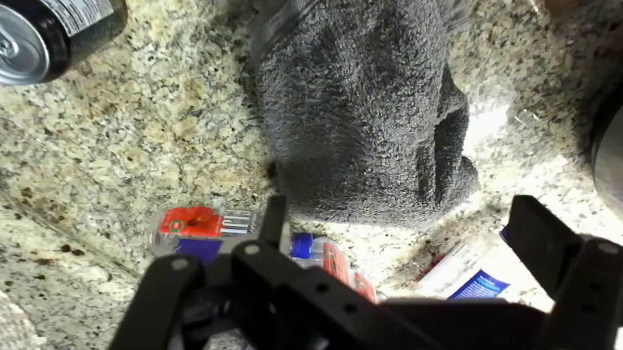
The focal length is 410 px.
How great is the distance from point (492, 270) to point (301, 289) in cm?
53.4

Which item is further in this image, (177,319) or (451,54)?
(451,54)

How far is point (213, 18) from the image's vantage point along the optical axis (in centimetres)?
36.8

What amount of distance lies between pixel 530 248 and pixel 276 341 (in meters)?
0.096

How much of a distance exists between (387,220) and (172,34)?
26.0 cm

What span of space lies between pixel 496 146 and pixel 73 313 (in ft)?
1.590

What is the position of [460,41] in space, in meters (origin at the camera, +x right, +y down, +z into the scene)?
(0.141, -0.126, 0.378)

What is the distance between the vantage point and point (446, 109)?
0.340 metres

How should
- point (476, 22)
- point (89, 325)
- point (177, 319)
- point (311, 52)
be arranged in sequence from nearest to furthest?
point (177, 319), point (311, 52), point (476, 22), point (89, 325)

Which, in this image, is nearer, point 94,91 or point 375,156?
point 375,156

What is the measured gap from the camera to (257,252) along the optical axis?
0.115m

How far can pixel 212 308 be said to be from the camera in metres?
0.114

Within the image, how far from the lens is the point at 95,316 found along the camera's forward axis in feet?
1.432

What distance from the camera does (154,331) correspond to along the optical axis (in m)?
0.085

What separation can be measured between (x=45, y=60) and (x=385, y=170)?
0.819 ft

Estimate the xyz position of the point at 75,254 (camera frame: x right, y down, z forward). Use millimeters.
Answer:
(-226, 77, 401)

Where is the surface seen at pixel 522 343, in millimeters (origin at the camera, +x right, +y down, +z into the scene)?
(43, 35, 82)

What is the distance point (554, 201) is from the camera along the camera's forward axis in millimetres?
484

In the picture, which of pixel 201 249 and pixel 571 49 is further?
pixel 201 249

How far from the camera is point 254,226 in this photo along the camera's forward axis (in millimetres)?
458

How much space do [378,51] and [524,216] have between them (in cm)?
19.7

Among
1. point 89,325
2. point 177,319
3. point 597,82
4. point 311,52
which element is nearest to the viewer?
point 177,319

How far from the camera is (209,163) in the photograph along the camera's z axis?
46.0 centimetres
